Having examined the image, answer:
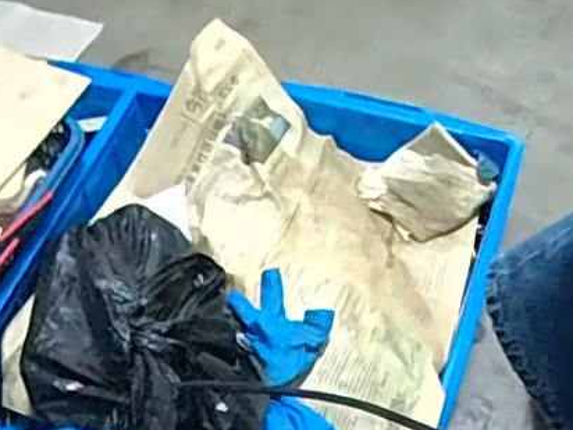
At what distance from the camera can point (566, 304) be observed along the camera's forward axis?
49.2cm

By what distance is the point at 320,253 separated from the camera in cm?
78.5

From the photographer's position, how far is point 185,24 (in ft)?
4.14

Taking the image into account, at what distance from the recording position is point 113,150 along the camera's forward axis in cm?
86.8

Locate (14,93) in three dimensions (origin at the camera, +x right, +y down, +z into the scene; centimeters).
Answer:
(-26.3, -11.7, 78.0)

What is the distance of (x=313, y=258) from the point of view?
0.77m

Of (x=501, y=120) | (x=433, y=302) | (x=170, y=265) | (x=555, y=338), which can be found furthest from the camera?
(x=501, y=120)

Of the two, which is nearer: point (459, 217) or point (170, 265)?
point (170, 265)

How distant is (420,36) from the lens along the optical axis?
3.916 feet

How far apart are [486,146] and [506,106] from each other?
0.24 metres

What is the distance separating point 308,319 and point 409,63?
596 mm

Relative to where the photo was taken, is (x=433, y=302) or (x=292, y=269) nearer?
(x=292, y=269)

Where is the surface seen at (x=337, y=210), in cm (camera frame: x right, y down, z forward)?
(5.4, -0.4, 84.8)

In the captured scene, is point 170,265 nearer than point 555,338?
No

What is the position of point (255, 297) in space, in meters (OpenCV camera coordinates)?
(-0.029, 0.076, 0.733)

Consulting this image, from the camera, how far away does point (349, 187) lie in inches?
38.20

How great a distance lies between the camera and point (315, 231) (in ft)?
2.67

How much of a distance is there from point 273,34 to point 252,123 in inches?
14.47

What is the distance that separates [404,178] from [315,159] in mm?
109

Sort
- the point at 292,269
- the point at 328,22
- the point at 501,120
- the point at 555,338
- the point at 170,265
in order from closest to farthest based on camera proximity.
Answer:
1. the point at 555,338
2. the point at 170,265
3. the point at 292,269
4. the point at 501,120
5. the point at 328,22

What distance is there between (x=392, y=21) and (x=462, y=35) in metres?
0.12

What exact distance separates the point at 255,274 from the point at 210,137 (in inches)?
7.47

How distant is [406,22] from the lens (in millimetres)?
1242
